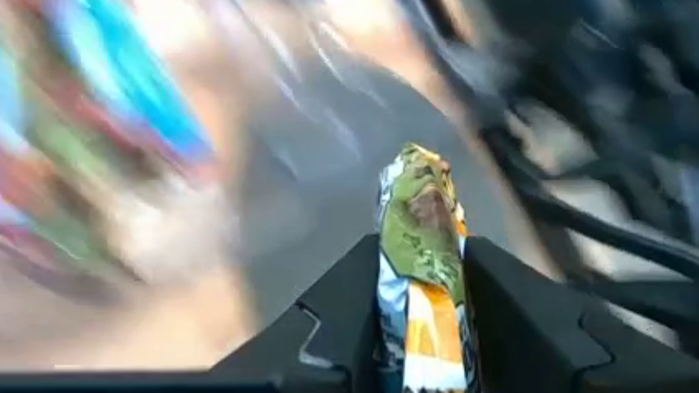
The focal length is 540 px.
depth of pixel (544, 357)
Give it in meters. approximately 0.068 m
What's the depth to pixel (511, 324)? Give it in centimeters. approximately 7.9 cm
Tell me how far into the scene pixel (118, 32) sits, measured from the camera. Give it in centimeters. approximately 30.1 cm
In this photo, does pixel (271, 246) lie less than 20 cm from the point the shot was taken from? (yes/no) no
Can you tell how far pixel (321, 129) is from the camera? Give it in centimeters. approximately 45.3 cm
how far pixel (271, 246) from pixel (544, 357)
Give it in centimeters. approximately 30.6 cm
